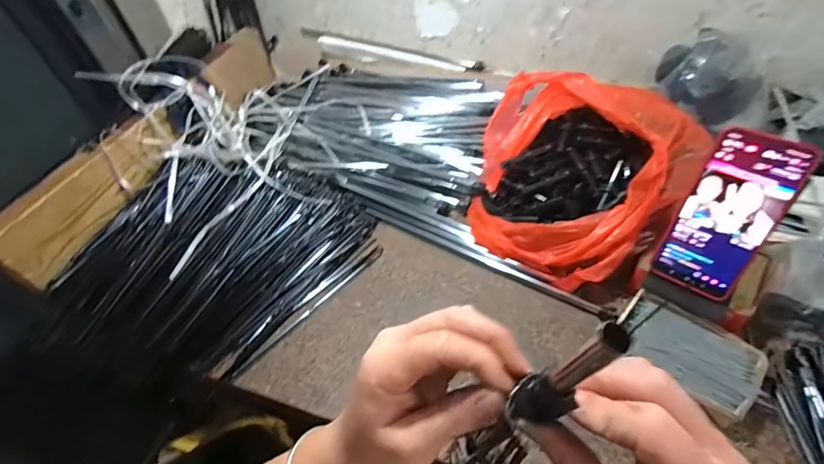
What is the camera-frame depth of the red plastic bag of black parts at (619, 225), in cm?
54.8
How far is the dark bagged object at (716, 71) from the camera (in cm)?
60.1
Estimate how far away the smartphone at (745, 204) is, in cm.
41.8
